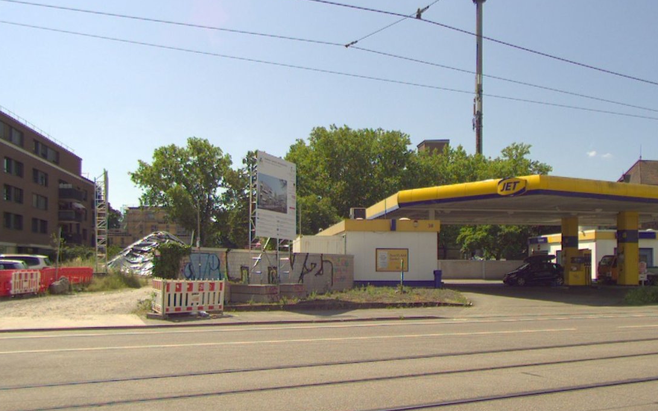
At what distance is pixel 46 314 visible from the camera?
16.4 meters

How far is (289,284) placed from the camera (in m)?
22.8

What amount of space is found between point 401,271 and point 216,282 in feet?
52.0

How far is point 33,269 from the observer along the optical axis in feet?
82.4

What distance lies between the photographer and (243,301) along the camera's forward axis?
19.7 metres

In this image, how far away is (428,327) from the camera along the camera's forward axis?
1378 cm

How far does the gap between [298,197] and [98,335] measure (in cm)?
4769

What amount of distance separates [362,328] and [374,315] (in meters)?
4.72

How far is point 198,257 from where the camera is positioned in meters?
20.4

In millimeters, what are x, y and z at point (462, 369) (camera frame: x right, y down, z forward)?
(1892, 2239, 8347)

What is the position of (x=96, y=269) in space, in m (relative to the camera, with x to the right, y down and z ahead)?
(-12.91, 3.43, 32.49)

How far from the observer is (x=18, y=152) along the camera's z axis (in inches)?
2680

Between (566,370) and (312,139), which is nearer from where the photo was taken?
(566,370)

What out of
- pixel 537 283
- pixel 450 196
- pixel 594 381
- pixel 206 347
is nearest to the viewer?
pixel 594 381

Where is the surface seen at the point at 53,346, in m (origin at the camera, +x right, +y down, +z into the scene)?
(-4.81, 2.37, 10.09)

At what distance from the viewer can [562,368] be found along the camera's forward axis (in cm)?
837

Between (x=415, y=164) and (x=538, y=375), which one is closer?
(x=538, y=375)

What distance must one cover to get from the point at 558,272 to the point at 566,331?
2590 cm

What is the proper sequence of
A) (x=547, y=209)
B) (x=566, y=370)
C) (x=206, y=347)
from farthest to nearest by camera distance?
(x=547, y=209) → (x=206, y=347) → (x=566, y=370)

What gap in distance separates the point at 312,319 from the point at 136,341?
20.9ft

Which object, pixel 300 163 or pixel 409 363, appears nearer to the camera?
pixel 409 363

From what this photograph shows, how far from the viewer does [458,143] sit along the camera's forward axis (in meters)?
77.6

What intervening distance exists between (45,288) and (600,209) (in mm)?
34559
